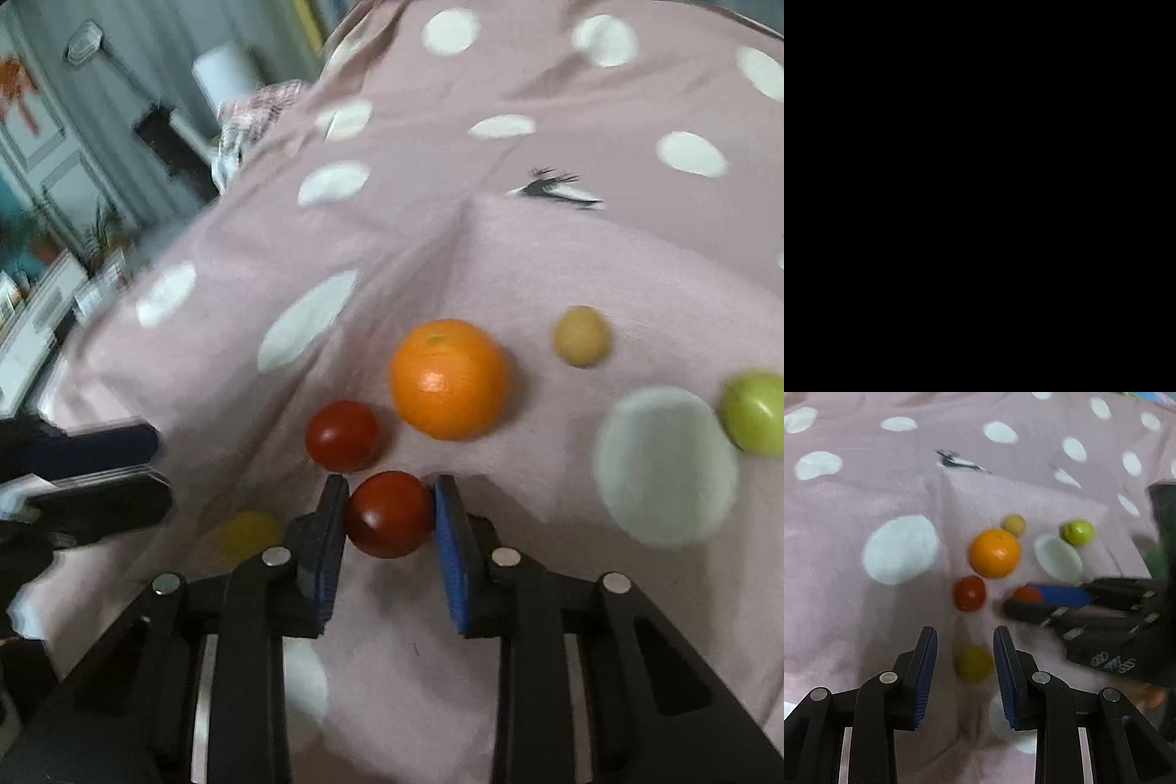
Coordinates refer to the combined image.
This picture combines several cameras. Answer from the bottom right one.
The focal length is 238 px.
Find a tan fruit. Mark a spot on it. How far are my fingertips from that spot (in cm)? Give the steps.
Where the fingertips would meet: pixel (967, 632), depth ~ 13.1 cm
Tan fruit: pixel (1013, 525), depth ~ 25.5 cm
Forward = object depth - fingertip depth = 25.5 - 13.1 = 12.4 cm
Right of the fingertips ~ 5.1 cm
Down from the fingertips ~ -8.5 cm
Straight-line distance = sqrt(forward**2 + right**2 + down**2) = sqrt(12.4**2 + 5.1**2 + (-8.5)**2) = 15.9 cm
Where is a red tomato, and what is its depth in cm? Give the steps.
Location: (969, 593)
Opposite edges: (967, 576), (971, 612)
Apparent size = sqrt((971 - 967)**2 + (612 - 576)**2) = 36 px
Actual size ~ 2.9 cm
Depth = focal length * actual size / apparent size = 238 * 2.9 / 36 = 19.2 cm
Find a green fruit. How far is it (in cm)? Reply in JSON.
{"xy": [1078, 532], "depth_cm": 27.2}
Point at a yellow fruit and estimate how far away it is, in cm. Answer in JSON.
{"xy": [975, 664], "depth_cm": 16.1}
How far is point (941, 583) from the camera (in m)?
0.18
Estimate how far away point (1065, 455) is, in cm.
46.7
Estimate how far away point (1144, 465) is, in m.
0.49
